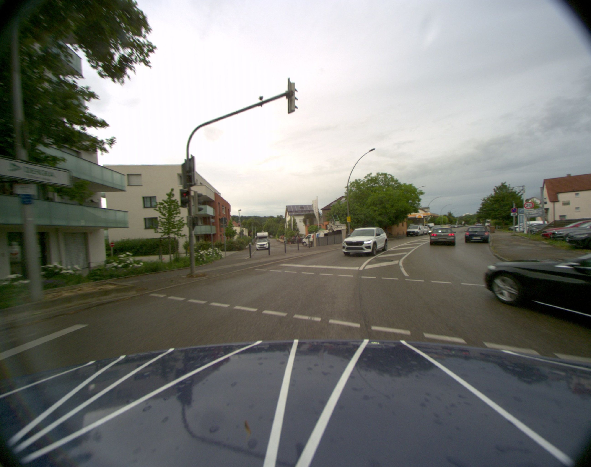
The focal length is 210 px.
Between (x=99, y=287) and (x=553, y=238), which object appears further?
(x=553, y=238)

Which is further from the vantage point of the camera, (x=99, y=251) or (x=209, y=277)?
(x=99, y=251)

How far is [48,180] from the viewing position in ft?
14.7

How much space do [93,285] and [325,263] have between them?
9.34 m

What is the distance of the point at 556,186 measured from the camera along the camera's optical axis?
1748 inches

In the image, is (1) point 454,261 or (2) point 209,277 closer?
(2) point 209,277

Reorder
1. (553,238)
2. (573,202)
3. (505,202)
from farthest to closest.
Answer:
1. (573,202)
2. (505,202)
3. (553,238)

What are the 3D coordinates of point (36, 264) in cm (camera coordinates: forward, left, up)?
(1262, 1579, -175)

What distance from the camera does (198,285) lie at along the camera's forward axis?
680cm

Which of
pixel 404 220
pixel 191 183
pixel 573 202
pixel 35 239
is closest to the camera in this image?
pixel 191 183

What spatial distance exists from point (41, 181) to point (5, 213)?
27.7 feet

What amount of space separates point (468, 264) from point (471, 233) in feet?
39.0

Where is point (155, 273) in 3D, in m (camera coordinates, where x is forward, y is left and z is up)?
(8.72, 5.93, -1.60)

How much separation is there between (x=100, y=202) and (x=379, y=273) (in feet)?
68.1

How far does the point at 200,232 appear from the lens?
29.6 m

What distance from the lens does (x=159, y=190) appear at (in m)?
28.3

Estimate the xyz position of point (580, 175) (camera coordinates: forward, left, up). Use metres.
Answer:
(43.15, -59.09, 12.62)

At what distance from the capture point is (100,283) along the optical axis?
758cm

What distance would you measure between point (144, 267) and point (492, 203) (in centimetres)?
5768

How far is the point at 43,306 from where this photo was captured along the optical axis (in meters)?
4.39

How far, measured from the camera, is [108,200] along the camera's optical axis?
27.3 metres

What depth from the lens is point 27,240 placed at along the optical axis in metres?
11.4

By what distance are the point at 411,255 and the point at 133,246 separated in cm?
2967
